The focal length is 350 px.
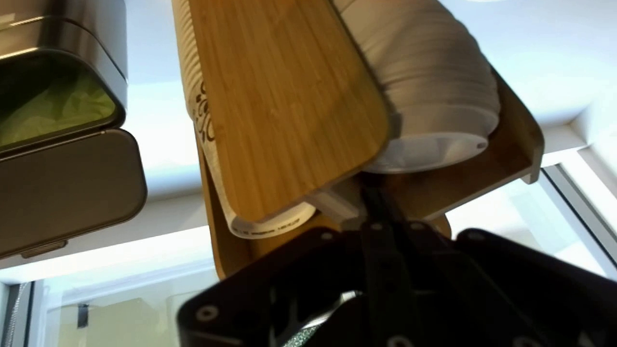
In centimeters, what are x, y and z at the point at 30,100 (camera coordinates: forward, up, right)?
(42.1, 8.8, -33.4)

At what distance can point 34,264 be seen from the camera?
0.81 metres

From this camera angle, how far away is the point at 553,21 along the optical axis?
31.91 inches

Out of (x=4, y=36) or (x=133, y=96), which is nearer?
(x=4, y=36)

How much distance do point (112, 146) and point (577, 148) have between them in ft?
4.78

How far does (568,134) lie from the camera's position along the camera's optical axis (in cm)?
128.3

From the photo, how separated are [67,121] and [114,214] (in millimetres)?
130

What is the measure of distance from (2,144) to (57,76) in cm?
9.9

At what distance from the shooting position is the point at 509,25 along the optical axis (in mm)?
779

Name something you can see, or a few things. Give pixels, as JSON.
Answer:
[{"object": "crushable cups", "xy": [434, 72]}]

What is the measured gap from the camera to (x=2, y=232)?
37.6cm

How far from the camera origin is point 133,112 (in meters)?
0.69

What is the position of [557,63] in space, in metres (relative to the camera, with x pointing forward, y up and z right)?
(0.956, 0.302, 0.665)

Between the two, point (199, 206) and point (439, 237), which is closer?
point (439, 237)

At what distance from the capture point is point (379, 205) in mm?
148

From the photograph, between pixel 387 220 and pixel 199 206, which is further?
pixel 199 206

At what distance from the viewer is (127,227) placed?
86.8cm

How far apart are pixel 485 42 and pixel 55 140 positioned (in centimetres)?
83.8
